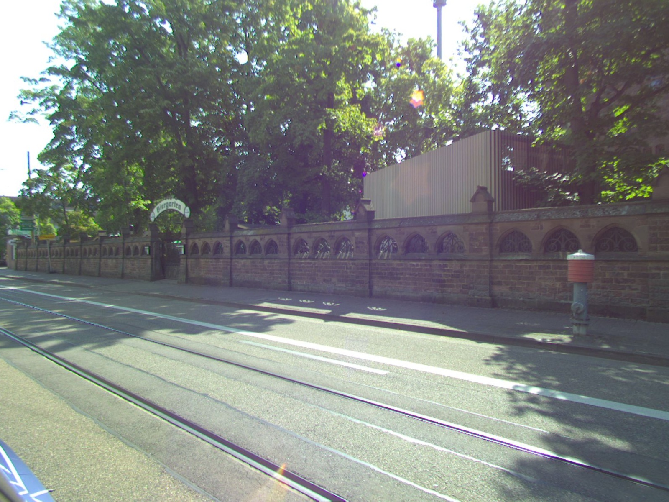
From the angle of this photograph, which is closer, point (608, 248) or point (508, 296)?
point (608, 248)

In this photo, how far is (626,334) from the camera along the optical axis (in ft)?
22.3

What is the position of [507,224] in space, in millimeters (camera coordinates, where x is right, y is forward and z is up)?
(3963, 9524, 600)

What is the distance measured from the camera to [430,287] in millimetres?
10860

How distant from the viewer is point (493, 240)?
976 centimetres

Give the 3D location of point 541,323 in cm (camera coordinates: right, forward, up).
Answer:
(391, 788, -133)

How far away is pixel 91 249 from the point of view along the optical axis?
27.2 metres

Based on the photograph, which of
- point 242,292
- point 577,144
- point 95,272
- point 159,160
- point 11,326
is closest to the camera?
point 11,326

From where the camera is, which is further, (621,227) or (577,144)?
(577,144)

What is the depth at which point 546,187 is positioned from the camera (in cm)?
1134

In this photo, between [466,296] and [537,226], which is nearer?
[537,226]

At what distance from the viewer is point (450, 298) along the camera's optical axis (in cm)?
1043

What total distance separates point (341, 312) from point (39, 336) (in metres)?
6.03

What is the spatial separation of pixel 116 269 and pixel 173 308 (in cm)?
1487

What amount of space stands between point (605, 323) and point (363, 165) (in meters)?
25.5

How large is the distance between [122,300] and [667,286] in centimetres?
1504

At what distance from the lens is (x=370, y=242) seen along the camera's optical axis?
12088 mm

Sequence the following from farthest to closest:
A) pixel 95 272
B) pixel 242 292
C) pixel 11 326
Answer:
pixel 95 272
pixel 242 292
pixel 11 326

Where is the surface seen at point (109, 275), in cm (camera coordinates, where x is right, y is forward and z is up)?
(-1354, 2515, -140)

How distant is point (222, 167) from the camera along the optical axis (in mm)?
23115

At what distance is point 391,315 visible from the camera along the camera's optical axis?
372 inches

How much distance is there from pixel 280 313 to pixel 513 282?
5.71 meters

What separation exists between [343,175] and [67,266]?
22.4m
